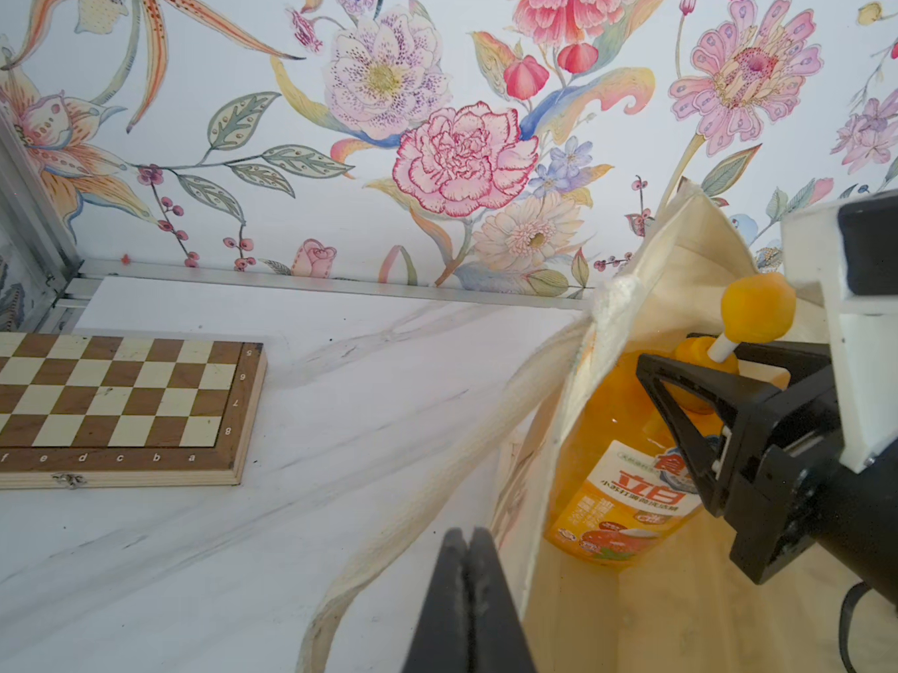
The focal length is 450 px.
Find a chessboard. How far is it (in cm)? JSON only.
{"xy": [40, 409], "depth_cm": 35.8}
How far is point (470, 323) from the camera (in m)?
0.554
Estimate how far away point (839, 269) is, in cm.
14.6
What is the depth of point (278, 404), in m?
0.436
